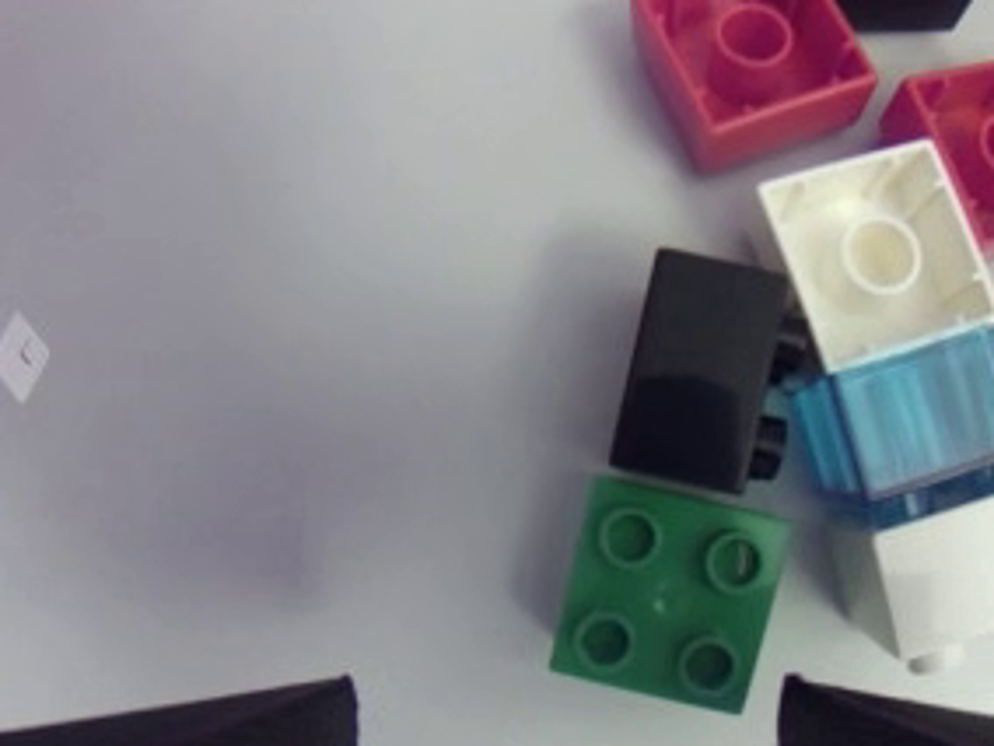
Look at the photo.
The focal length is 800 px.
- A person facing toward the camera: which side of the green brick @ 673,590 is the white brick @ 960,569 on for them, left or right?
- Left.
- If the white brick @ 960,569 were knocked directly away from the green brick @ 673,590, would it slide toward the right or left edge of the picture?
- Right.
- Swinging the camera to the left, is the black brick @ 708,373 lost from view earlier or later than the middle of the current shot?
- Earlier.
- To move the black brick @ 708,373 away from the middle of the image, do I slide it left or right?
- Right.
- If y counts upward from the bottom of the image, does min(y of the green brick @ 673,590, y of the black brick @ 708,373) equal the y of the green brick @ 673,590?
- Yes.
